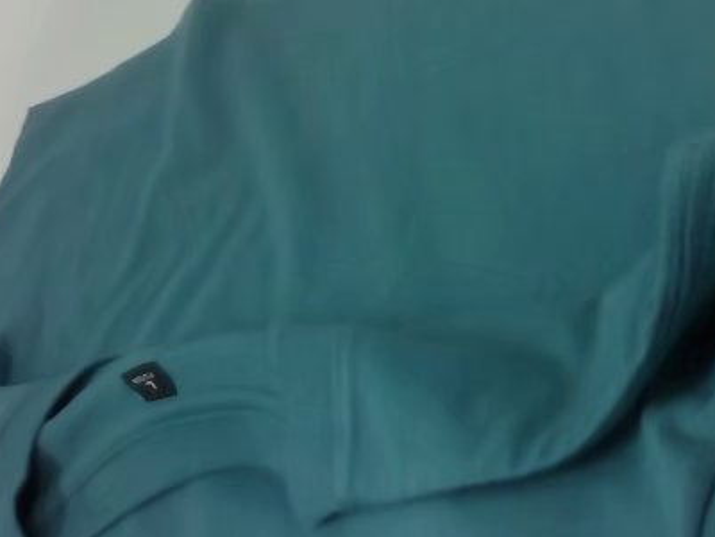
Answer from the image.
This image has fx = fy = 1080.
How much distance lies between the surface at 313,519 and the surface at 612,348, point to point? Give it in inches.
4.3 in.

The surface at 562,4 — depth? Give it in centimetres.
40.5 cm.

